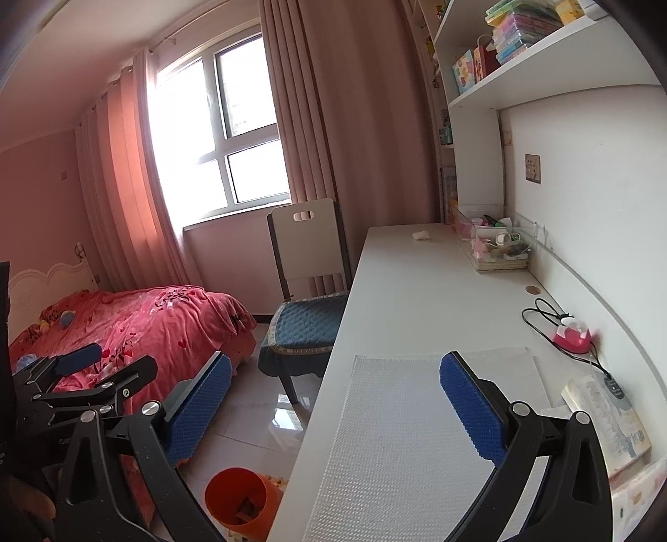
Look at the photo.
Question: Find the distance between the white wad @ (422, 236) and the camera. (Unit: centimetres) Round it.
Answer: approx. 100 cm

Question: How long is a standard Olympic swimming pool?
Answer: 50 metres

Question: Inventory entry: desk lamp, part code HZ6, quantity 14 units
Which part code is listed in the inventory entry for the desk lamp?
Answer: HZ6

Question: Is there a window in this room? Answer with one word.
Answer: Yes

Question: which is deeper pixel (122, 282) or pixel (364, 267)
Answer: pixel (122, 282)

Question: Does pixel (287, 91) lie farther from the camera than pixel (233, 113)?
Answer: no

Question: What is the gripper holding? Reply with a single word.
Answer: Nothing

Question: How far off is pixel (503, 201) from whoever took this picture in centimetres? Round it.
Answer: approx. 81 cm

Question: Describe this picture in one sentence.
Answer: A bedroom seen past black gripper jaws with blue pads, with a long white desk along the wall, a chair, a bed with red bedding and a bright curtained window.

